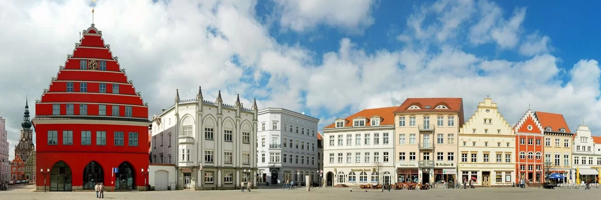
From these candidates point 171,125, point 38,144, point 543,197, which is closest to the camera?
point 543,197

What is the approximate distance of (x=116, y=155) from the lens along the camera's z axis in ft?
212

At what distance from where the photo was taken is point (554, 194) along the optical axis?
50.6 meters

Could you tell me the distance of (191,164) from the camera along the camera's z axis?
69.9m

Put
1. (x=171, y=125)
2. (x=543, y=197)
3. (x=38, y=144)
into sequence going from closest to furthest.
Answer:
(x=543, y=197)
(x=38, y=144)
(x=171, y=125)

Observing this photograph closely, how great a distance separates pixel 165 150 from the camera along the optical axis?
76086 millimetres

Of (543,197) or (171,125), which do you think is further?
(171,125)

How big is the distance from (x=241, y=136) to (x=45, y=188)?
25.0m

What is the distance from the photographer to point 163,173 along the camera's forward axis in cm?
6860

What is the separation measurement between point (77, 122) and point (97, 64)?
23.4 feet

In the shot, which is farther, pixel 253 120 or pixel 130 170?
pixel 253 120

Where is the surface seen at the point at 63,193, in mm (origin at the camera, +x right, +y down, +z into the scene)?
(-22317, 8818, 55413)

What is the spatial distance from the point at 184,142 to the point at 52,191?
50.9ft

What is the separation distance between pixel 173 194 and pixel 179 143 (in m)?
18.2

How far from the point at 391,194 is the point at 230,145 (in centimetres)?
2939

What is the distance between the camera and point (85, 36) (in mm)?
65654

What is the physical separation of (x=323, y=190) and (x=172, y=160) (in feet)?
61.4

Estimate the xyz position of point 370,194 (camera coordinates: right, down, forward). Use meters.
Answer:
(6.27, 8.47, 53.25)

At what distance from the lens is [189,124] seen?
7138cm

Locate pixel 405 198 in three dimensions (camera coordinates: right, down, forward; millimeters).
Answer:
(7893, 7363, 44417)

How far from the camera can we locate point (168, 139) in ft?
245

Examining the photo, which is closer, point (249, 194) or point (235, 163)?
point (249, 194)

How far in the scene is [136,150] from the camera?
216 ft
